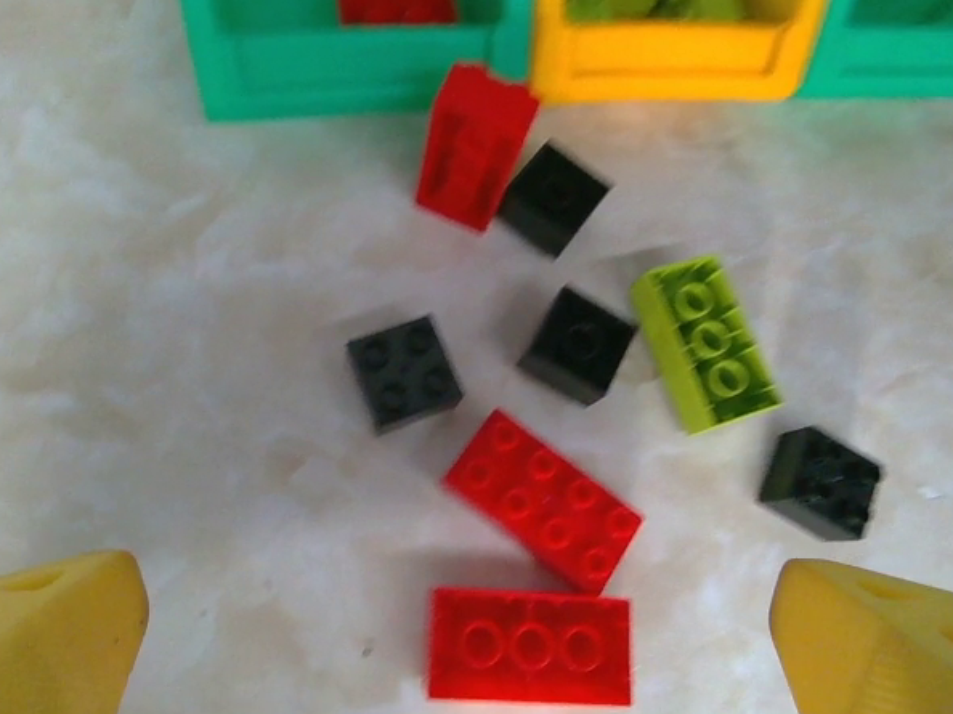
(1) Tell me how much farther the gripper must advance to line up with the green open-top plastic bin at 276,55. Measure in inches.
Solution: 6.9 in in the pointing direction.
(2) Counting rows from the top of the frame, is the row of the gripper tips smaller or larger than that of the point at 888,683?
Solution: The row number is smaller for the gripper tips.
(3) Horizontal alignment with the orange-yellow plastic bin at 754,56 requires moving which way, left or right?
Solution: Right, as far as I can tell.
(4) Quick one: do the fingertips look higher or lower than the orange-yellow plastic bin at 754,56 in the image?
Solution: The fingertips are lower in the image.
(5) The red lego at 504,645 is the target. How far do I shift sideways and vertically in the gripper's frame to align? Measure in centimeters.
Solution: To center the red lego at 504,645 on the tool axis, the gripper moves 1.5 cm to the right and 9.3 cm down.
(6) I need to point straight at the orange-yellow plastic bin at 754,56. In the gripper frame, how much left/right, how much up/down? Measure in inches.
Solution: Shift 4.8 in to the right and 2.8 in up.
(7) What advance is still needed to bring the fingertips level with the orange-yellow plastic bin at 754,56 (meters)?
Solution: Roughly 0.217 m ahead of the tips.
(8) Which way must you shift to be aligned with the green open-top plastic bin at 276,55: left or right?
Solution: Going by the photo, left.
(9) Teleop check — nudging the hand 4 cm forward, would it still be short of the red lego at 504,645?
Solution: yes
